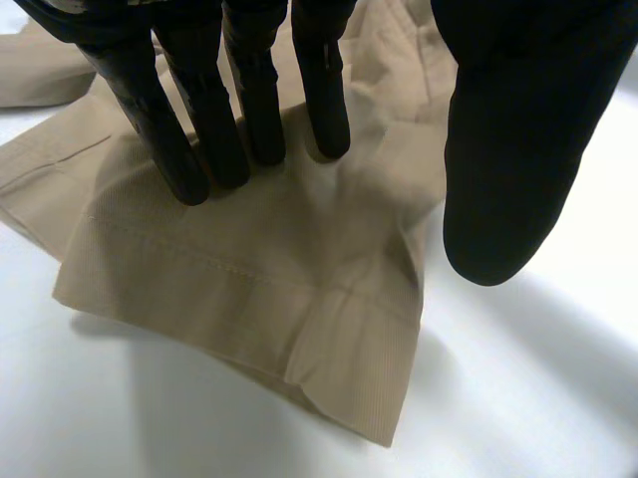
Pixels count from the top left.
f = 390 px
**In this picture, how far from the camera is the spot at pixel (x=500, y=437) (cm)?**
14.9 centimeters, roughly.

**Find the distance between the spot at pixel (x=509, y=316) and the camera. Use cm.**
17.8 centimeters or so.

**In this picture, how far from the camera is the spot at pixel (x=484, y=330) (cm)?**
It's about 17.3 centimeters away.

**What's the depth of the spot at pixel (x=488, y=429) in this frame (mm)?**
Looks like 150 millimeters.

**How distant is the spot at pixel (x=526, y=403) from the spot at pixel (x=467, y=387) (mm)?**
It comes to 24 millimeters.

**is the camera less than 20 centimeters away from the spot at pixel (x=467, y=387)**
yes

